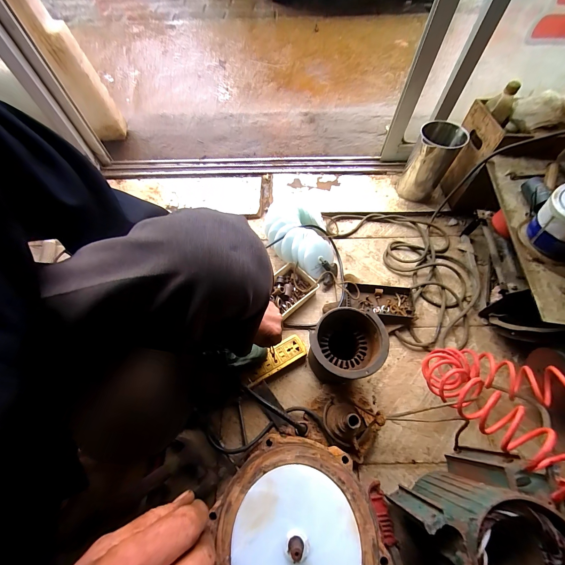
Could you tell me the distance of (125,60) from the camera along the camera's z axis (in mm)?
1367

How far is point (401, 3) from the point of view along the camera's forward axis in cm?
174.0

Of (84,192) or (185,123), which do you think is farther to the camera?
(185,123)

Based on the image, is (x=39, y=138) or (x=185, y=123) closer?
(x=39, y=138)

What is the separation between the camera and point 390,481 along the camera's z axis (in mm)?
547

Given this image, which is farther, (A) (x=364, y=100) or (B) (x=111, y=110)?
(A) (x=364, y=100)

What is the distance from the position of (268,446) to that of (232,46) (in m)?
1.805

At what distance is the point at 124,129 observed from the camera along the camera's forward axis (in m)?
1.026

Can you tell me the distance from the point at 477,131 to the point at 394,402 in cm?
81.1

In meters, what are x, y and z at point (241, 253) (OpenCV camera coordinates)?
(-0.034, -0.024, 0.215)

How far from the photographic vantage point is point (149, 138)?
3.438 ft

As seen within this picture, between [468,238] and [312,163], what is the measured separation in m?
0.594

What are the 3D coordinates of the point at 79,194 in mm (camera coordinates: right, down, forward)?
(-214, -93, 271)

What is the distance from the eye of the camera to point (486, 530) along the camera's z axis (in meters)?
0.371

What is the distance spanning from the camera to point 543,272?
0.533m

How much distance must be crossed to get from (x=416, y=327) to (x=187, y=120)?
3.767ft

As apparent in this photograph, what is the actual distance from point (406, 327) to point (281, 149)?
0.817 m

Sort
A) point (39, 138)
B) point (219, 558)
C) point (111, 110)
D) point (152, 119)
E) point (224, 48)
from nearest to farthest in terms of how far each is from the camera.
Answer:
point (219, 558) < point (39, 138) < point (111, 110) < point (152, 119) < point (224, 48)

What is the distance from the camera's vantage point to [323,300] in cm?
74.1

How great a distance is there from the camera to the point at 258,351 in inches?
23.69

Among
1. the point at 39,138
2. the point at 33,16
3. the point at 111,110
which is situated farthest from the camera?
the point at 111,110

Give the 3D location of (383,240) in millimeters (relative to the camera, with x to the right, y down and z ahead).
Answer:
(329, -136, 843)

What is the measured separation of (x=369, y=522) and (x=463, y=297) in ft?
2.278
